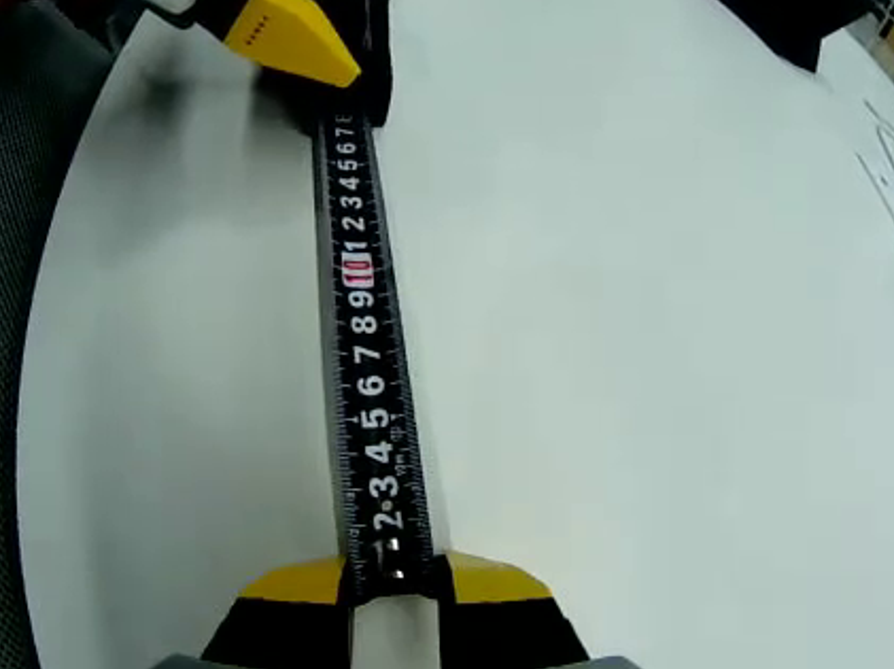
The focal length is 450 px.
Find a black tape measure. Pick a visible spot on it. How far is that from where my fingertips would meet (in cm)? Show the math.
Where the fingertips would meet: at (397, 551), depth ~ 12.5 cm
Black tape measure: at (372, 423), depth ~ 12.5 cm
Forward = object depth - fingertip depth = 12.5 - 12.5 = 0.0 cm
Right of the fingertips ~ -0.7 cm
Down from the fingertips ~ -4.0 cm
Total distance = sqrt(forward**2 + right**2 + down**2) = sqrt(0.0**2 + (-0.7)**2 + (-4.0)**2) = 4.1 cm
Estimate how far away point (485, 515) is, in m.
0.129
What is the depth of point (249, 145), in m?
0.185
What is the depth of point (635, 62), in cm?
20.5
